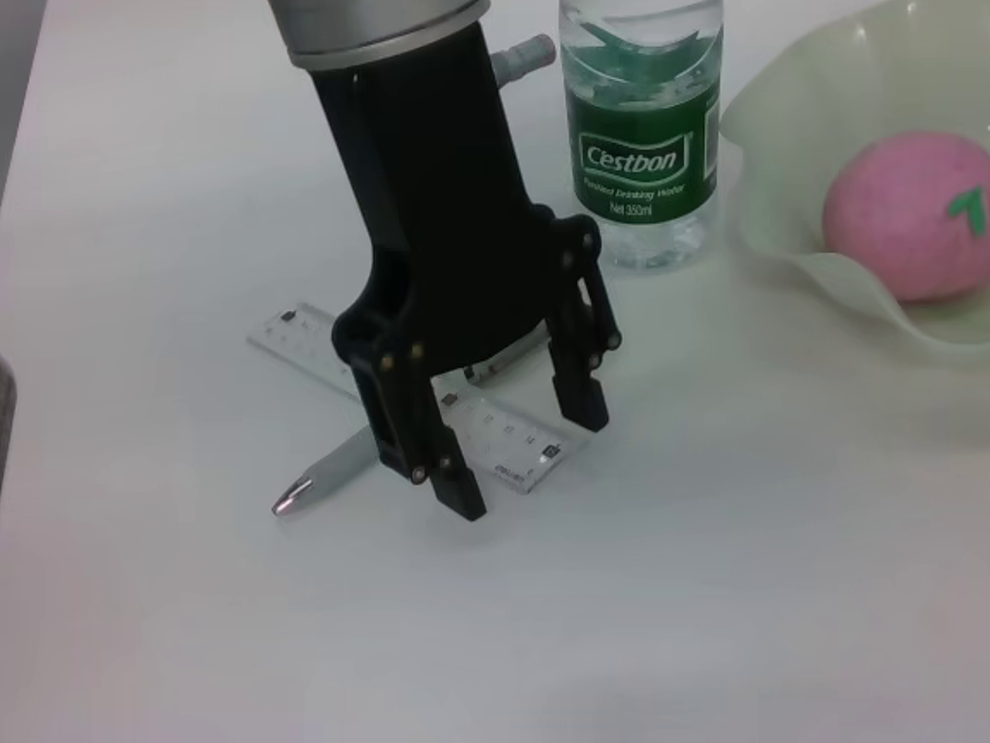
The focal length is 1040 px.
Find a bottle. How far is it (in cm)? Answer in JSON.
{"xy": [641, 90], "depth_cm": 37.1}
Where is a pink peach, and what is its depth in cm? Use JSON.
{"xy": [916, 215], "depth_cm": 36.9}
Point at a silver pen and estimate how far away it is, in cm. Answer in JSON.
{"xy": [323, 472], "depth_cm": 37.0}
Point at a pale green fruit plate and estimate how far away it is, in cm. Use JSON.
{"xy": [813, 267], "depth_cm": 36.6}
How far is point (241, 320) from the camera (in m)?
0.44
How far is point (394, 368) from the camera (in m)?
0.28
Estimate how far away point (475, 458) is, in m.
0.36
